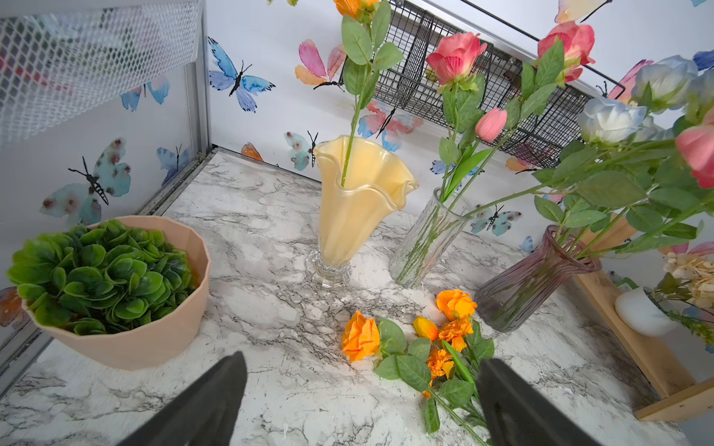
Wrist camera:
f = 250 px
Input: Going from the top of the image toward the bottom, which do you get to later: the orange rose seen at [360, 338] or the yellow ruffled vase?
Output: The orange rose
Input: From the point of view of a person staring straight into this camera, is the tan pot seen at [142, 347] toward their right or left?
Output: Right
